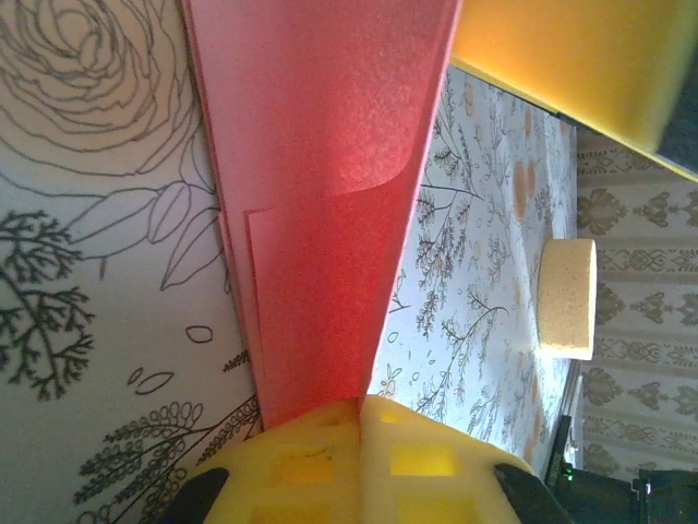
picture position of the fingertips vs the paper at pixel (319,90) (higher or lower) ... lower
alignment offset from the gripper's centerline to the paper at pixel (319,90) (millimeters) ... 8 left, 66 up
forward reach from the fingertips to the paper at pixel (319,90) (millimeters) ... 18
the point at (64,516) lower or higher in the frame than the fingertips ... lower
